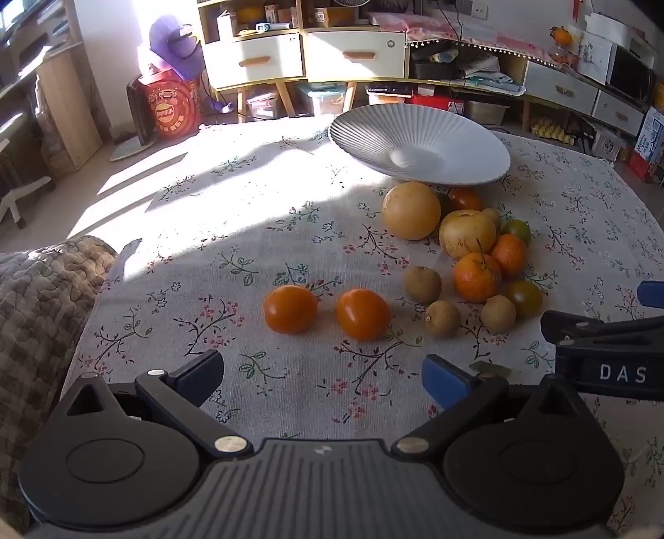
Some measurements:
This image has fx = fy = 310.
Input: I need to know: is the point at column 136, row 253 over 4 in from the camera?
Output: Yes
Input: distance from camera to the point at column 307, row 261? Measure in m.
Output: 0.24
